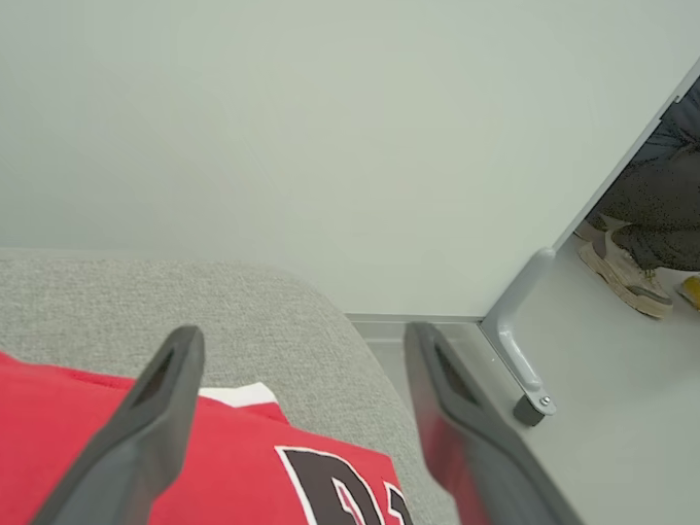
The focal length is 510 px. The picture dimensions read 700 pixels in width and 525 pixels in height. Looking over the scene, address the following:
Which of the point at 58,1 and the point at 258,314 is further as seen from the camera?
the point at 58,1

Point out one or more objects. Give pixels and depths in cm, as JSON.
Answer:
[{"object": "pale wall", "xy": [142, 83], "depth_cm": 48.4}]

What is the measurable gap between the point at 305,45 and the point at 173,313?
0.36 metres

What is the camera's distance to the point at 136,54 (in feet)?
1.53

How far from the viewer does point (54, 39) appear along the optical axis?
427 millimetres

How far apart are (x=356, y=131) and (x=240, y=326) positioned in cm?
39.4

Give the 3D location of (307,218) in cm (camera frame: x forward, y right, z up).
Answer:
(67.9, -5.6, 5.7)

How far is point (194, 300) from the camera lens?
0.968ft

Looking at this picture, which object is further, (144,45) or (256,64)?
(256,64)

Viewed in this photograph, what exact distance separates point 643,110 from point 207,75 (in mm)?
601

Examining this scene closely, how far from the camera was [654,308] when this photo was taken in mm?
1344

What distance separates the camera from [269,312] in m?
0.32

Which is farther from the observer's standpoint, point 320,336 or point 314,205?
point 314,205

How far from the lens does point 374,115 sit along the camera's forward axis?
62.5 centimetres

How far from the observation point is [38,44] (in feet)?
1.39

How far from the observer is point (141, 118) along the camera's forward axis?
503 millimetres

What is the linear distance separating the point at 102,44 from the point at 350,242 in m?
0.41

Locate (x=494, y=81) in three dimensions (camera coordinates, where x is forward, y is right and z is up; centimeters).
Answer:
(67.2, 17.7, 22.3)
